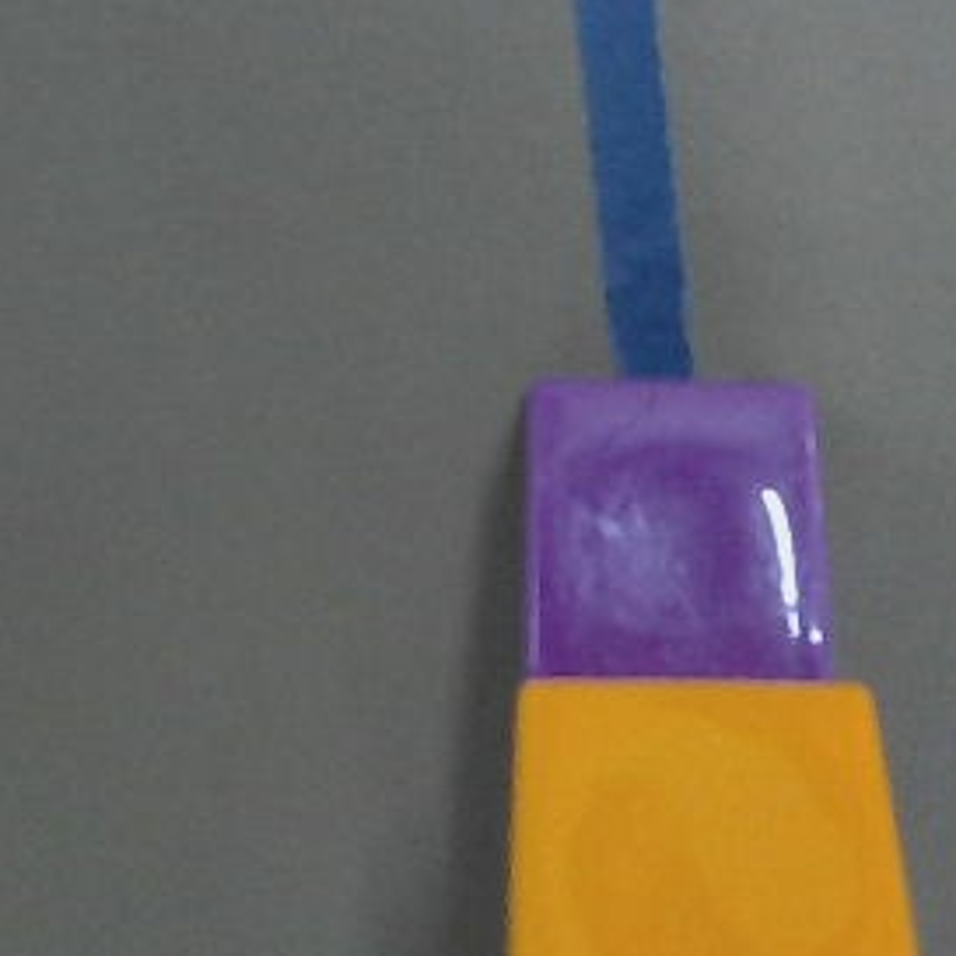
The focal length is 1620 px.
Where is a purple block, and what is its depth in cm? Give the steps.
Location: (674, 523)
Edge pixels: (527, 532), (824, 532)
Apparent size = 824 − 527 = 297 px
True size ≈ 3.2 cm
Depth = focal length × true size ÷ apparent size = 1620 × 3.2 ÷ 297 = 17.5 cm
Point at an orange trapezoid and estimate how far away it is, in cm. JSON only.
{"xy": [719, 880], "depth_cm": 13.7}
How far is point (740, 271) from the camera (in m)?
0.198
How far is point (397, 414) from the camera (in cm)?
19.6
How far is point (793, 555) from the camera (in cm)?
17.2
